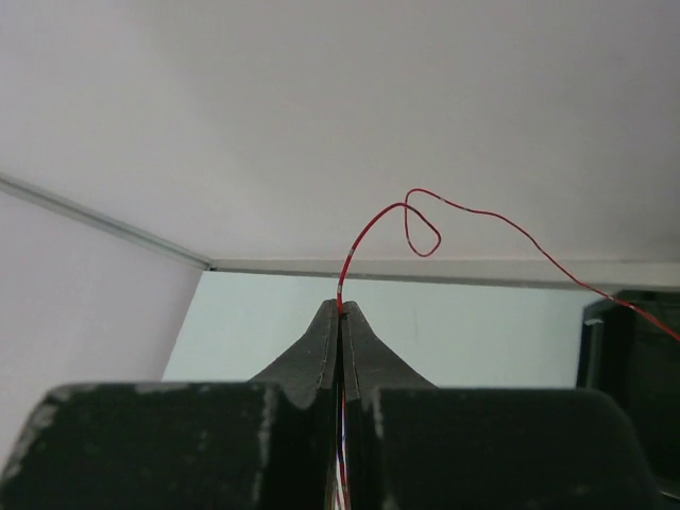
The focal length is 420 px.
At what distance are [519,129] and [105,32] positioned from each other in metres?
0.275

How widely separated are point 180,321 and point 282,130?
830 mm

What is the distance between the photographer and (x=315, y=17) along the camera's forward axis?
0.213m

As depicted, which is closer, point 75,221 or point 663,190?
point 663,190

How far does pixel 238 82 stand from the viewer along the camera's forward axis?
28.5 centimetres

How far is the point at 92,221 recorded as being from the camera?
35.06 inches

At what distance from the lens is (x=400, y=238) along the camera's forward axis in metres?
0.487

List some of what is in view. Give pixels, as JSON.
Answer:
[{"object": "red wire", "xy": [425, 239]}]

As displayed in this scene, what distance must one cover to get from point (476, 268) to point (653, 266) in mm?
168

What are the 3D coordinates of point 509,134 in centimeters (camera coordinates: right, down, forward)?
(10.2, -7.6, 25.6)

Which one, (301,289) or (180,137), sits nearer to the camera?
(180,137)

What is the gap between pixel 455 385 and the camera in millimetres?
431

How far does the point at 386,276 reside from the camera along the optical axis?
570 millimetres

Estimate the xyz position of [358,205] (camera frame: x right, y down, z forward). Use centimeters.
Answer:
(1.4, -5.4, 43.0)

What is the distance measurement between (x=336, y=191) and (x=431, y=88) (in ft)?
0.616

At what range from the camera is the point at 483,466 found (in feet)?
0.098

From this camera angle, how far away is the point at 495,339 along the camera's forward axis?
0.419 meters

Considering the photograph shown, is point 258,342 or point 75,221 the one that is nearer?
point 258,342
